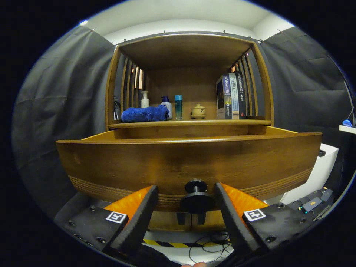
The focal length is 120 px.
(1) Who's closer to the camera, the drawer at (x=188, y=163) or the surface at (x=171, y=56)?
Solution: drawer at (x=188, y=163)
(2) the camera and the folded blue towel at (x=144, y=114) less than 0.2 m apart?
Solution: nope
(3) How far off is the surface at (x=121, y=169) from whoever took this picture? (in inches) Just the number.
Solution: 6
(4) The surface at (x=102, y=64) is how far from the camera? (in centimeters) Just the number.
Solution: 87
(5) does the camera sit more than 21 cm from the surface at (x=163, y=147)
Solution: nope
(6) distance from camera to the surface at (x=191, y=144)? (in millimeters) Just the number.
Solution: 141
